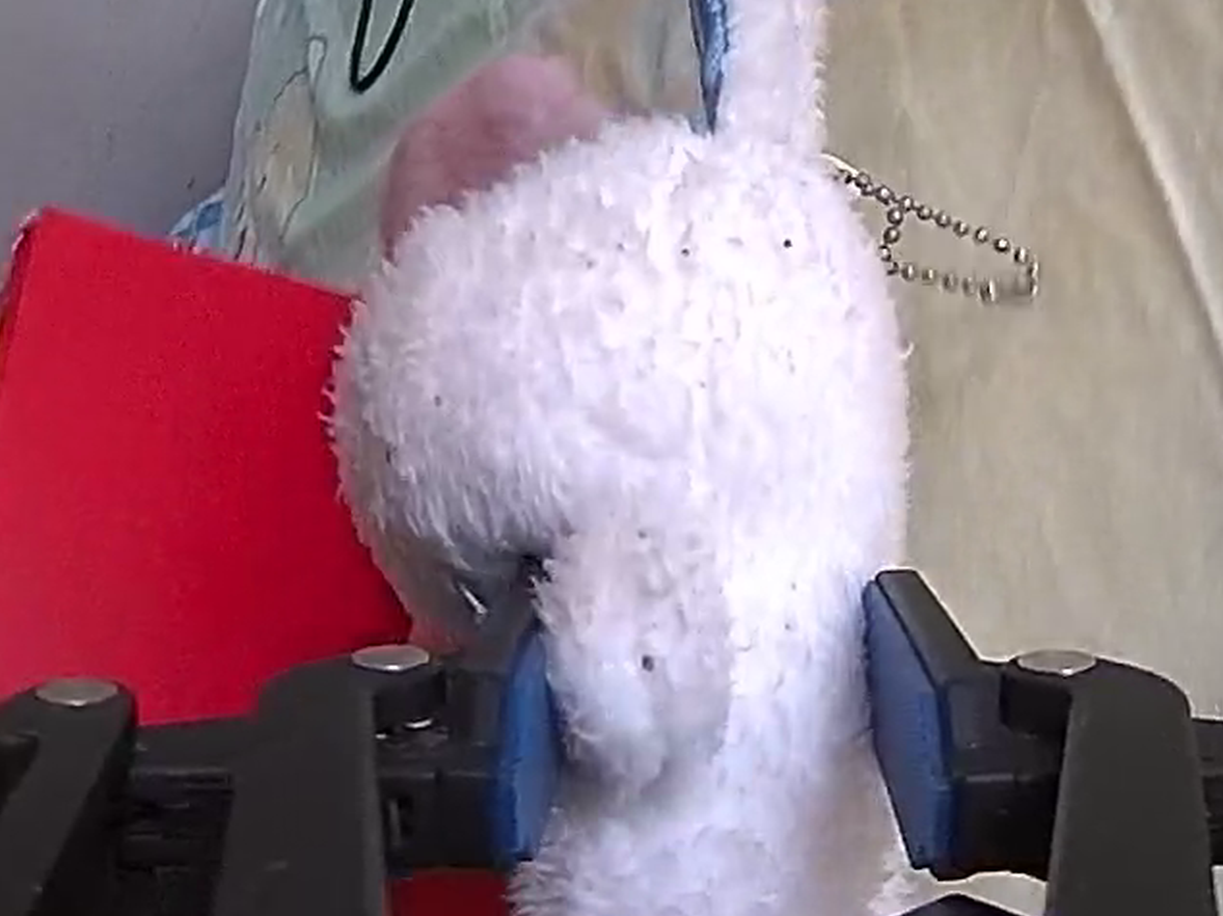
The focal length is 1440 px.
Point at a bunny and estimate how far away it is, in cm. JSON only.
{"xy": [620, 377], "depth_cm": 13.2}
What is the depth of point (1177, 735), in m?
0.09
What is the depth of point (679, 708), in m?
0.12
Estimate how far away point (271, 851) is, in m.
0.07
